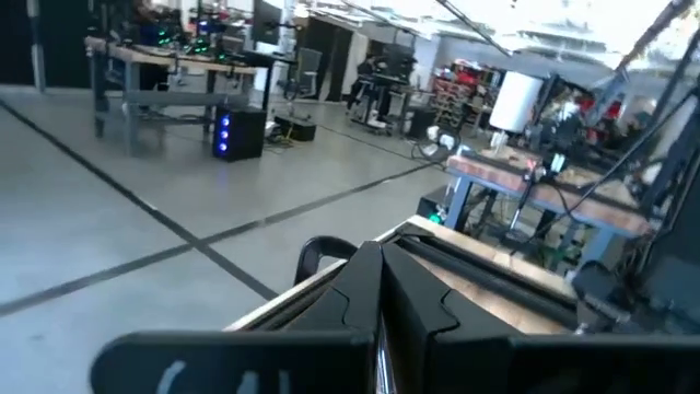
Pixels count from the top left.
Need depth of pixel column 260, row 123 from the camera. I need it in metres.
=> 3.40 m
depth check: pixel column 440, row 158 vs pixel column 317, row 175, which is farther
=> Pixel column 440, row 158
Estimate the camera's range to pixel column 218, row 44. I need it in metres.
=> 3.31 m
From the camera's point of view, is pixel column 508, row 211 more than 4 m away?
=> Nope
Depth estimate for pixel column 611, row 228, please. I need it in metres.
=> 1.32 m
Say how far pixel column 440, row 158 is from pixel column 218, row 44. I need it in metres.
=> 3.07 m
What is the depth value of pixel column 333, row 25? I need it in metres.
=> 5.00 m
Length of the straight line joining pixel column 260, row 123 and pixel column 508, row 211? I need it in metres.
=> 2.33 m
